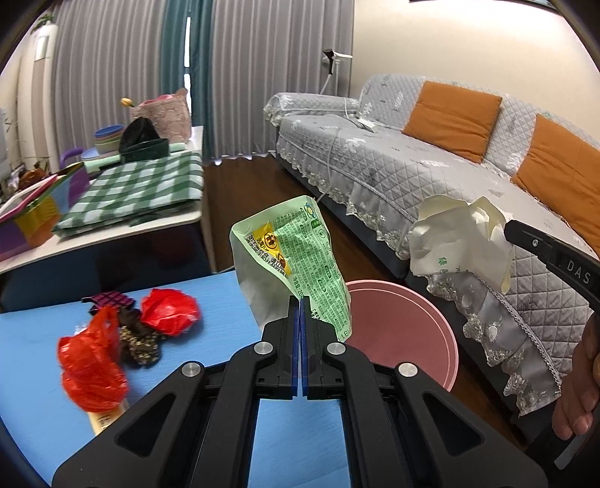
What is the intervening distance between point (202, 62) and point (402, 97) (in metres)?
1.582

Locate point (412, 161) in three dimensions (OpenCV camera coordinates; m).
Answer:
(0.320, -0.236, 0.573)

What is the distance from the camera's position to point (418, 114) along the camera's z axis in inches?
38.91

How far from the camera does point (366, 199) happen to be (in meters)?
0.761

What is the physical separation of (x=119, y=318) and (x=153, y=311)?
5.1cm

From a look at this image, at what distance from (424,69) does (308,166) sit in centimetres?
110.7

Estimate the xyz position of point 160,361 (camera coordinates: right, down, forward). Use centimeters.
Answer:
(-16.4, 13.6, 21.0)

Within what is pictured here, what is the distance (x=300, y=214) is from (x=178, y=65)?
208.9 cm

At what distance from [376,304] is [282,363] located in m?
0.361

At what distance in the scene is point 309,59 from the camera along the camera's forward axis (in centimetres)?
165.7

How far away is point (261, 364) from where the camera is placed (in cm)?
7.1

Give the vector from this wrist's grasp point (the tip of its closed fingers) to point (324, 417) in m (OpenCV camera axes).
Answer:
(0.024, 0.134, 0.050)

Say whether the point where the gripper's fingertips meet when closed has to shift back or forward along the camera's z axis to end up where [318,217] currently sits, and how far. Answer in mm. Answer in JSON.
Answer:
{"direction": "forward", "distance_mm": 24}

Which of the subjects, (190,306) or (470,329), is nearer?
(190,306)

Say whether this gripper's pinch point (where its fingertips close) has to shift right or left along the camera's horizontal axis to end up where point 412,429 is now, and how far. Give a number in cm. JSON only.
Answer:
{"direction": "right", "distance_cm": 3.1}

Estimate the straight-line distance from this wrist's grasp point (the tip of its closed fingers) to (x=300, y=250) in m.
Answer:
0.032

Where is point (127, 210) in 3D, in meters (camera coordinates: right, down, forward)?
(-0.232, -0.047, 0.244)

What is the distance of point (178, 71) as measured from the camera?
129.7 centimetres

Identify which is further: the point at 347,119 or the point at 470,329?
the point at 347,119

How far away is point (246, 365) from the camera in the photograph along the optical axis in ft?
0.222

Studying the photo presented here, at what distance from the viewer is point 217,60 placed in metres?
1.386

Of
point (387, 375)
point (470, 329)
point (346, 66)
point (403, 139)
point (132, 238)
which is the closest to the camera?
point (387, 375)

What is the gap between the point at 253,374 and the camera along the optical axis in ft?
0.212

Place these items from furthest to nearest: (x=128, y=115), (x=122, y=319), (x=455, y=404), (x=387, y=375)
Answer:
(x=128, y=115) → (x=122, y=319) → (x=387, y=375) → (x=455, y=404)

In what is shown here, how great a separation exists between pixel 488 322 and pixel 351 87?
7.588 feet

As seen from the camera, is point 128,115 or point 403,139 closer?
point 403,139

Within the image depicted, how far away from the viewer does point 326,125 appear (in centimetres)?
104.7
